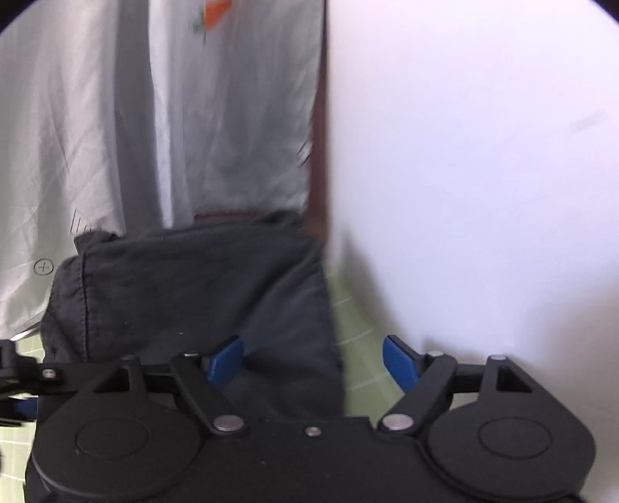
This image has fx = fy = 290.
Seen from the camera, pixel column 509, row 188 lies further off than pixel column 522, row 102 by about 0.022 m.
Relative to the camera, pixel column 338, row 268 sits at a depth of 0.353 m.
Measured from the camera, pixel column 335, row 48 is 0.198 m away.
Pixel column 542, row 284 is at a depth of 0.090 m.
As the crow flies, pixel column 522, row 102 to pixel column 509, row 188 is 0.037 m.
